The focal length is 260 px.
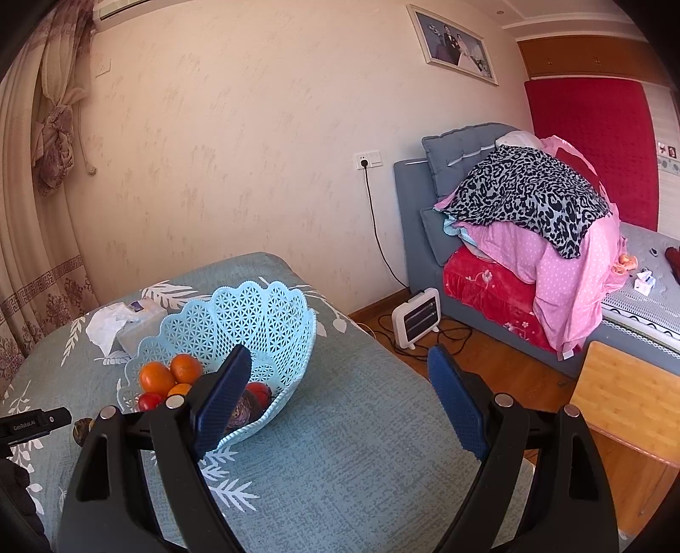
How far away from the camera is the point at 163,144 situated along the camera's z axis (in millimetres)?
846

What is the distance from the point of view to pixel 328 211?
1.304 m

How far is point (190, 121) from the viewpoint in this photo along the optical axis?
868 mm

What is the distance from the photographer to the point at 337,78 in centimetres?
109.9

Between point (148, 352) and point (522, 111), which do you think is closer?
point (148, 352)

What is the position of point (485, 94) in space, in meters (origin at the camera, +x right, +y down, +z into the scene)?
(1.344, -1.671, 1.642)

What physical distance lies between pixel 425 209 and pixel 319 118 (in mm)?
745

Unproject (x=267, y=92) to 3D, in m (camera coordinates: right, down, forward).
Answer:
(-0.326, -0.882, 0.981)

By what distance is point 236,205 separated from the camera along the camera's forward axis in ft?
3.566

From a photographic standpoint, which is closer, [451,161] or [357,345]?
[357,345]

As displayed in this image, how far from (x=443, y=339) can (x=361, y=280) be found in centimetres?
57.5

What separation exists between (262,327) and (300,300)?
7.1 centimetres

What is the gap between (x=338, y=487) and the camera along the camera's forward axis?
128 millimetres

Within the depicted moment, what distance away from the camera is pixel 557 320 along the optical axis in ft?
2.463

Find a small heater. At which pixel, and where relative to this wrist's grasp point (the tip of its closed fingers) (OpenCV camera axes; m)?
(417, 317), offset (0.403, 0.155, 1.138)

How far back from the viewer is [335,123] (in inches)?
46.55

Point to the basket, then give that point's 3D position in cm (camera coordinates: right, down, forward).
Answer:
(272,315), at (-7.1, 4.0, 28.3)

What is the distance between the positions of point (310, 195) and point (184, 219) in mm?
612

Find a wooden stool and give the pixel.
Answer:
(629, 400)

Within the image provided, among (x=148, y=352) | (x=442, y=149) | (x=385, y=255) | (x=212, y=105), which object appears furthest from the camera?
(x=385, y=255)
